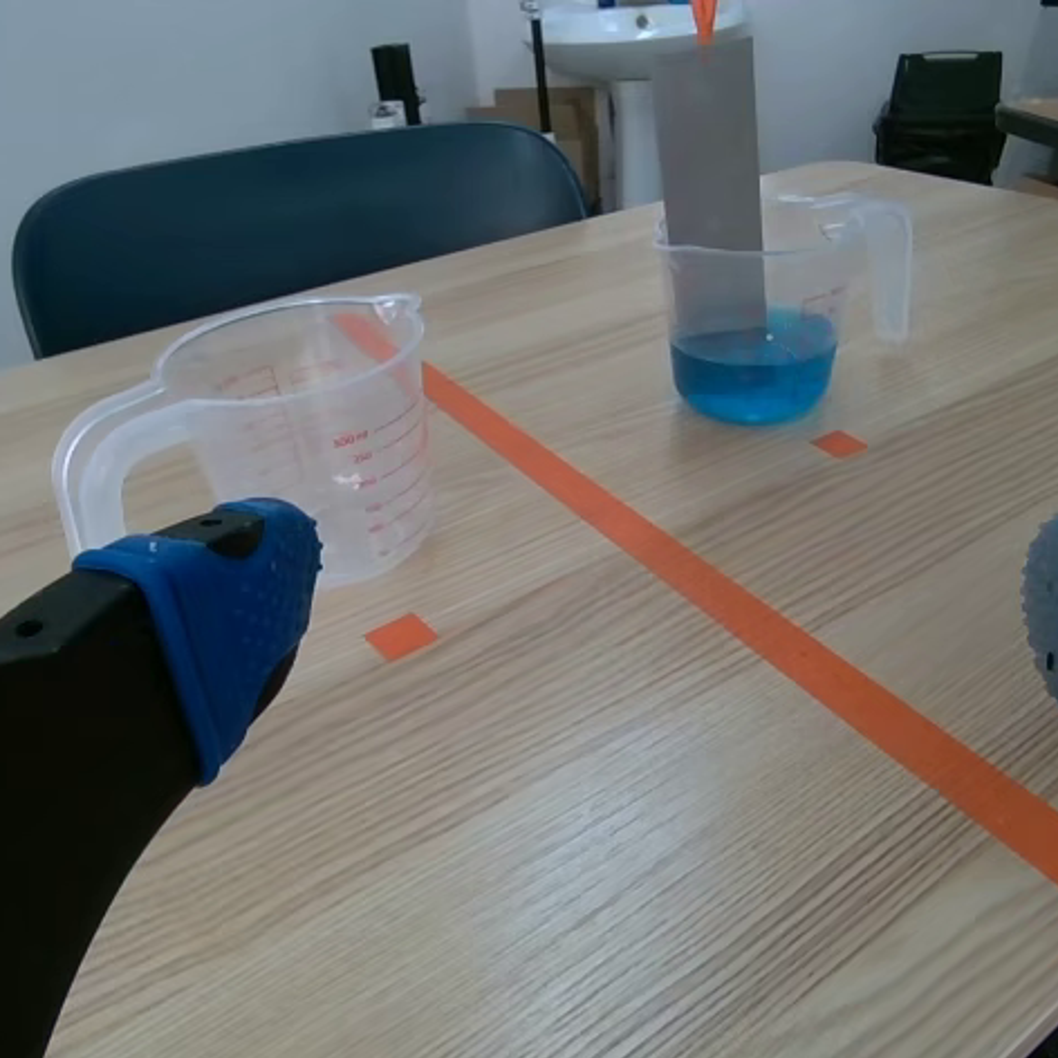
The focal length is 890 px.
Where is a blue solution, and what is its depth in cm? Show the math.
Pixel: (756, 375)
Opposite edges: (683, 394), (835, 348)
Apparent span = √((835 − 683)² + (394 − 348)²) = 159 px
True span ≈ 7.3 cm
Depth = focal length × true span / apparent span = 890 × 7.3 / 159 = 40.9 cm
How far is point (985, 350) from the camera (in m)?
0.478
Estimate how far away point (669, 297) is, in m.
0.401
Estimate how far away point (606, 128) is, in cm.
268.2
